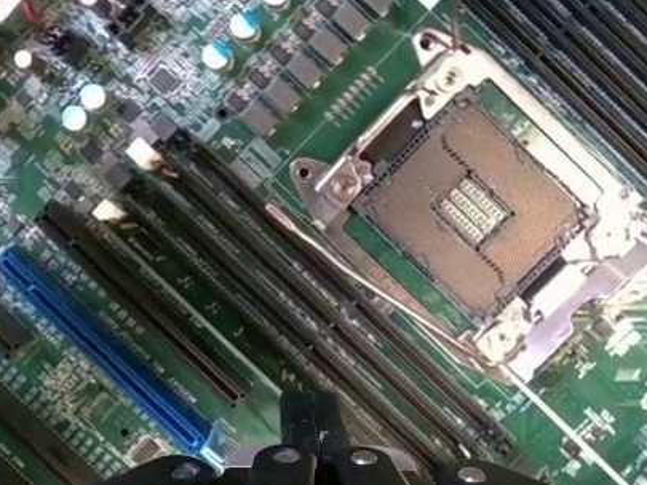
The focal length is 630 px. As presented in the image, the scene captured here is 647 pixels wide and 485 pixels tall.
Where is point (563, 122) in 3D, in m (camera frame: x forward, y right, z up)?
(0.206, 0.076, 0.038)

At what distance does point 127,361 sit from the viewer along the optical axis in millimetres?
200

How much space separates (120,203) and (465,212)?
111 mm

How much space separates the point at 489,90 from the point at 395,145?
0.113ft

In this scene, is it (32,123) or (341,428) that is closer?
(341,428)

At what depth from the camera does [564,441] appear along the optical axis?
21.5 centimetres

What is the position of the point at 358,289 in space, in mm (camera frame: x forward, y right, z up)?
(207, 11, -15)

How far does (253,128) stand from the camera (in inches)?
7.97

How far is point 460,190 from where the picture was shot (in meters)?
0.206

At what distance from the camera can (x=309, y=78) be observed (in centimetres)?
19.5

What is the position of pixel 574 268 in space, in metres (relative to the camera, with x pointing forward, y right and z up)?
(0.204, 0.078, -0.008)

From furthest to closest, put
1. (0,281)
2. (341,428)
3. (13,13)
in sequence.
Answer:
(0,281) → (13,13) → (341,428)

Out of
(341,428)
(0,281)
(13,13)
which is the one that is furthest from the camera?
(0,281)

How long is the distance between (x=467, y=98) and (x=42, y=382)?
170mm

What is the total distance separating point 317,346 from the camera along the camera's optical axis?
0.206 m

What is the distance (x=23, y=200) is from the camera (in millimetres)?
203

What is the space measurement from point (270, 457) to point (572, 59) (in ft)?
0.519

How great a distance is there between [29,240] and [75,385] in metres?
0.052

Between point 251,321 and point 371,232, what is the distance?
4.8 cm

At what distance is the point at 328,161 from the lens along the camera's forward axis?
204 millimetres

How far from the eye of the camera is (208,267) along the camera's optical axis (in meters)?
0.204

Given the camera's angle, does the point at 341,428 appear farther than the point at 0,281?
No
